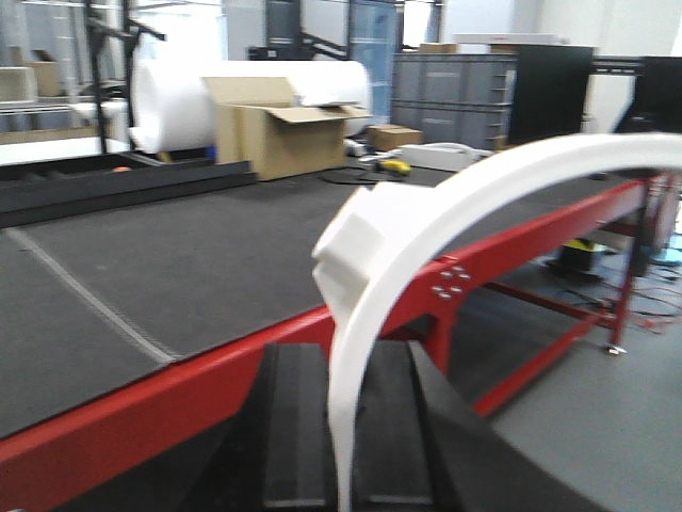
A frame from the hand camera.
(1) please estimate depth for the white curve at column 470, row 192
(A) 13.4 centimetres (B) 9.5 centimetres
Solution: B
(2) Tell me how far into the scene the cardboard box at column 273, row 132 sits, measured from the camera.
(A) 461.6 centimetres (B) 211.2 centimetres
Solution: B
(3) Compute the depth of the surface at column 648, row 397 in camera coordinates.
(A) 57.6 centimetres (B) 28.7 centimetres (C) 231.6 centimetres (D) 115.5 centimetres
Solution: C
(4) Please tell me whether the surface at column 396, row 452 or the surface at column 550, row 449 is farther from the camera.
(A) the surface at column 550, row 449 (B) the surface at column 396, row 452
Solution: A
